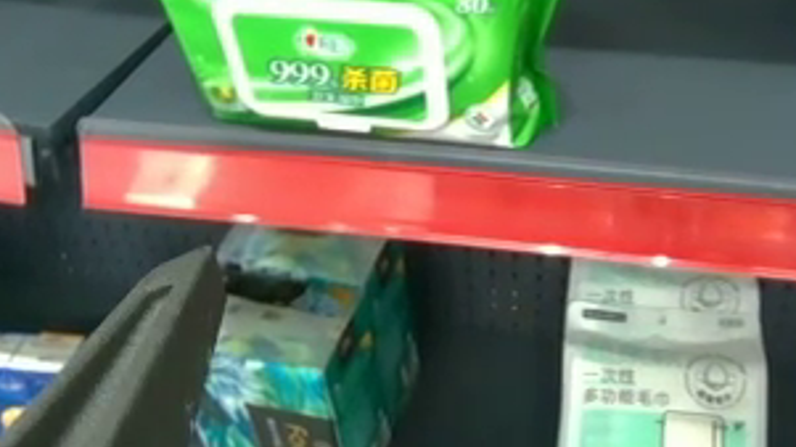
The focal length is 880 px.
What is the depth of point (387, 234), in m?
0.443
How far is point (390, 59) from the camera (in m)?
0.404
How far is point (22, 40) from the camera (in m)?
0.518
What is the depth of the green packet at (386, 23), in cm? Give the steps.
True size: about 17.7 cm
Endpoints: (169, 15), (545, 30)
Size in pixels = sqrt((545 - 169)^2 + (30 - 15)^2) = 376 px
Distance = focal length * true size / size in pixels = 880 * 17.7 / 376 = 41.4 cm
